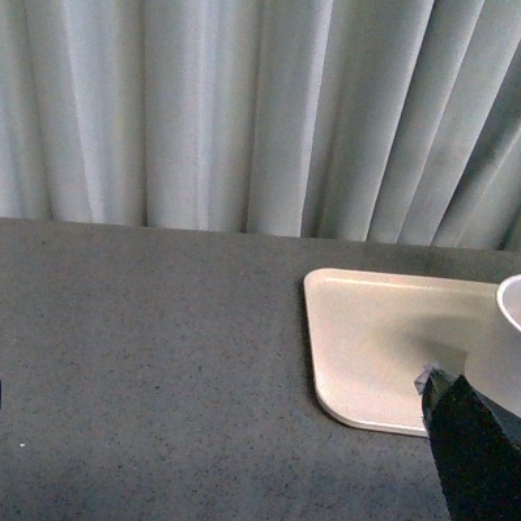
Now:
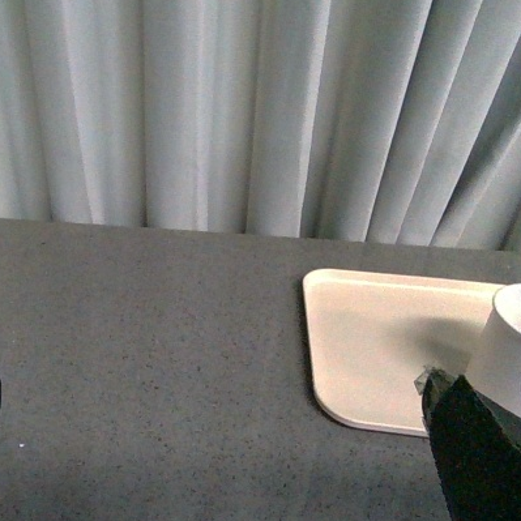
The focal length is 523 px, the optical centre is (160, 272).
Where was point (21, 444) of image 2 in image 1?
[22, 444]
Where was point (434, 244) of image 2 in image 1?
[435, 244]
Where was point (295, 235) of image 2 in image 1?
[296, 235]
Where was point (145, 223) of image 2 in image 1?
[146, 223]
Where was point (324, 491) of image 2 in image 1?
[326, 491]
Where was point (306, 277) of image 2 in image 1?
[307, 277]
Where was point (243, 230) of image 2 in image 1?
[244, 229]
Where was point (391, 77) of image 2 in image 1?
[392, 77]
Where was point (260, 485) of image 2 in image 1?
[262, 485]
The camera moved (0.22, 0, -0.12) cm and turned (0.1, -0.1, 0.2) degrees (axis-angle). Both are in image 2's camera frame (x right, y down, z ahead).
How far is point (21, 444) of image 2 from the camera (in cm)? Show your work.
Match in image 1: (22, 444)
Lens distortion: small
Corrected for the turn = (22, 444) rotated by (-0.1, 0.1, -0.2) degrees = (23, 445)
Shift in x = 23 - 21 = 2 px, too small to triangulate
Depth ≈ 38.5 cm
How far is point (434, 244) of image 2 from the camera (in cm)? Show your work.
Match in image 1: (435, 244)
Lens distortion: small
Corrected for the turn = (435, 244) rotated by (-0.1, 0.1, -0.2) degrees = (436, 244)
Shift in x = 436 - 434 = 2 px, too small to triangulate
Depth ≈ 66.7 cm
